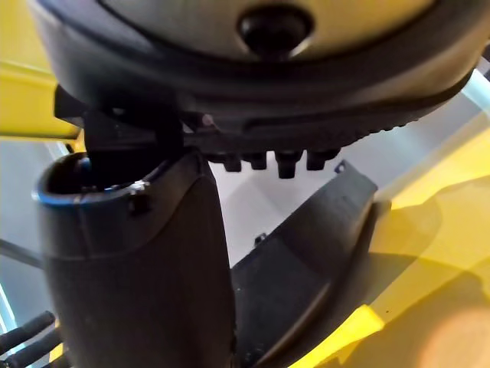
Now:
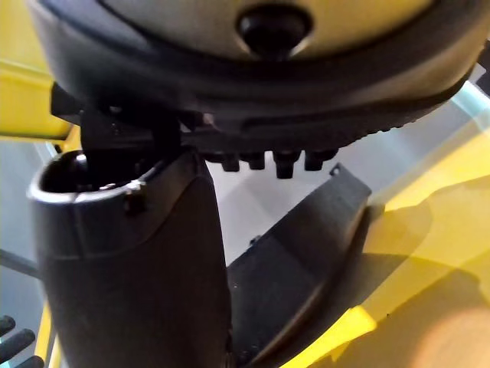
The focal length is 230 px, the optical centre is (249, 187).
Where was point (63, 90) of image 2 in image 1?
on the gripper
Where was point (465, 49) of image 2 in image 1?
on the gripper
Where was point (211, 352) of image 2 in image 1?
moved
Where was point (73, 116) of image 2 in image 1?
on the gripper
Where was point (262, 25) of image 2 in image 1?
on the gripper
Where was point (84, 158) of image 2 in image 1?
on the gripper
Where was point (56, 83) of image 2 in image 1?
on the gripper
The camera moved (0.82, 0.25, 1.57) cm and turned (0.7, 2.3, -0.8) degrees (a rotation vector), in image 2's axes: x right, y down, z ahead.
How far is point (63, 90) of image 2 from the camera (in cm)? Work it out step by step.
In image 1: it moves with the camera, so can't triangulate
Depth ≈ 6.0 cm
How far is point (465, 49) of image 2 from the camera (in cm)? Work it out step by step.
In image 1: it moves with the camera, so can't triangulate
Depth ≈ 4.3 cm
